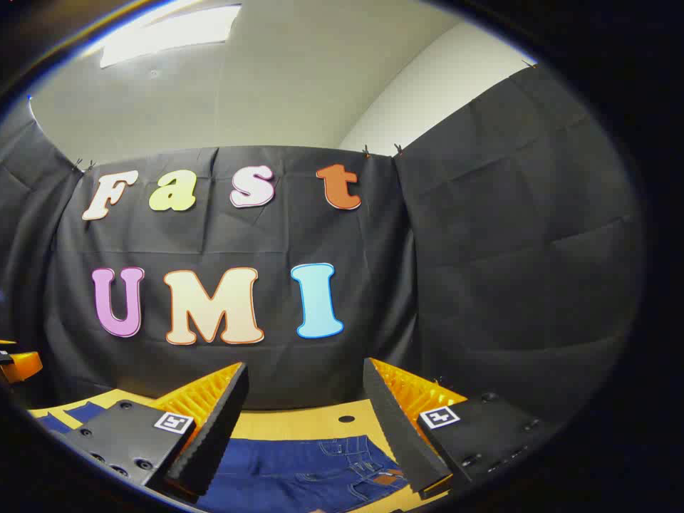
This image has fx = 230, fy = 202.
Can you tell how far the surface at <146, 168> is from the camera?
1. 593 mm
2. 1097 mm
1
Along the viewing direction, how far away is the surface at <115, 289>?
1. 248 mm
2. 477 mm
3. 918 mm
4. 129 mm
2
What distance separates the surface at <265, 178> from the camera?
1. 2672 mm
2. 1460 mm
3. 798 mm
3
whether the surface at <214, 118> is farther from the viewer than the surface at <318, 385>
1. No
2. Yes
2
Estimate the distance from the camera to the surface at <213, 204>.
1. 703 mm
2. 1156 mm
1
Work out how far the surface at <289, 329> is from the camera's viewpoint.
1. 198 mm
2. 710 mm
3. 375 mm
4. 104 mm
2
